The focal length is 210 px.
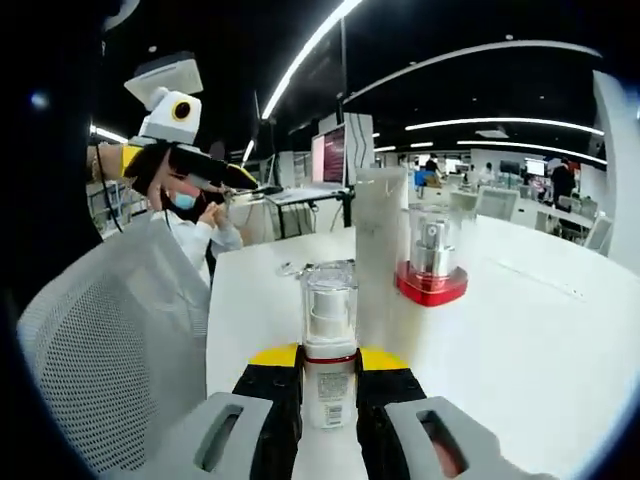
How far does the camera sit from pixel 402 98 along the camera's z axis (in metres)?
3.40

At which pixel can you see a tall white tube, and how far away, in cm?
[381,248], 13.7 cm

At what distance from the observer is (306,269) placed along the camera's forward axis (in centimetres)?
44.3

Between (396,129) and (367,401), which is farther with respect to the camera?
(396,129)

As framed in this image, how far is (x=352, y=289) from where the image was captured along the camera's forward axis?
9.4 cm

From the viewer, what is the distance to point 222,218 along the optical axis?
89.6cm

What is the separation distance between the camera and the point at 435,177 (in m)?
2.62

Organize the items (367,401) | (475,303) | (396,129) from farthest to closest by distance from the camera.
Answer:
(396,129), (475,303), (367,401)

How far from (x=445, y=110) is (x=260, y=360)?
527.1 cm

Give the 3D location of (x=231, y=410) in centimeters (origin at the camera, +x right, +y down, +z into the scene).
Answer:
(-3.2, 5.2, 4.7)

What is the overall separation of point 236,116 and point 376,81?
282.6cm

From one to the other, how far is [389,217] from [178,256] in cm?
37.7

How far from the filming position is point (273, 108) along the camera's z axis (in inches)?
133.11

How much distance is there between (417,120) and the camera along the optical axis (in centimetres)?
424.2

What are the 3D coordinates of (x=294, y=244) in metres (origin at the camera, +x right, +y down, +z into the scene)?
(-0.111, -0.013, 0.615)

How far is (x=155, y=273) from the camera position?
242 millimetres

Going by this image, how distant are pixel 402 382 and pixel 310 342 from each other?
47 mm

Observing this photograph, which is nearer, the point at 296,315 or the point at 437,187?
the point at 296,315

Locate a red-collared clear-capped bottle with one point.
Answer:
[431,262]

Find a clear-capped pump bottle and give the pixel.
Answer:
[330,345]
